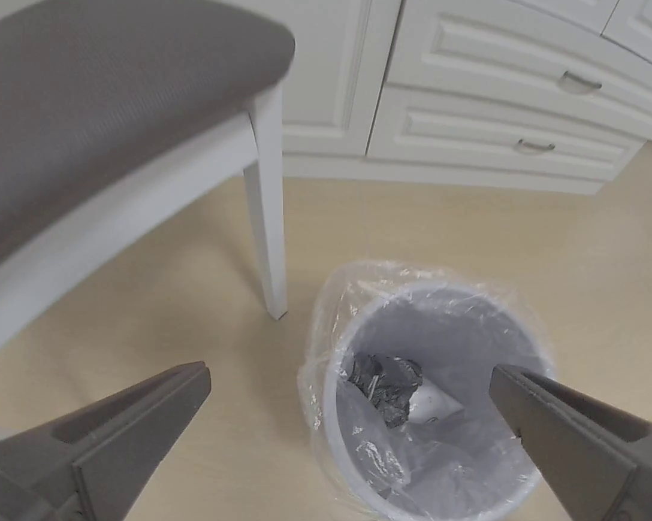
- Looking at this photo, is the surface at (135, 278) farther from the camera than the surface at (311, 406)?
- Yes.
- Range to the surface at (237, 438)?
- 422 millimetres.
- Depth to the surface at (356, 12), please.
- 366 millimetres.
